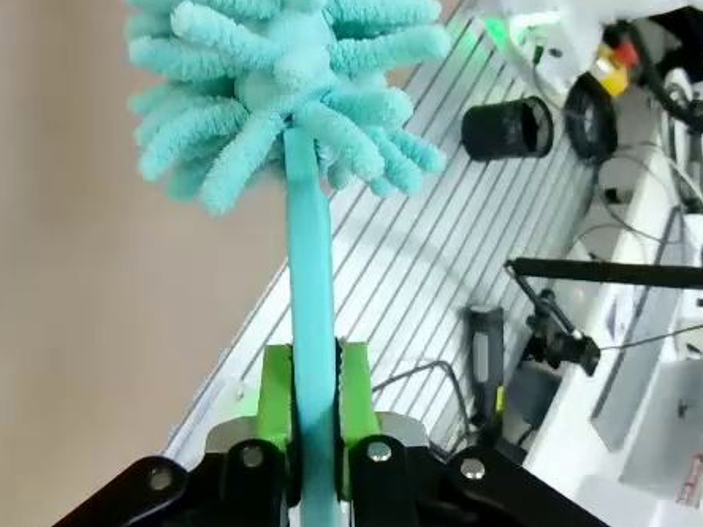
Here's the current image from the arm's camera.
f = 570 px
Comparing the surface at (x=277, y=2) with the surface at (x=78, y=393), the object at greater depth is the surface at (x=78, y=393).
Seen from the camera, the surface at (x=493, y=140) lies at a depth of 76cm.
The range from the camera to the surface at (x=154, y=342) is 39cm.
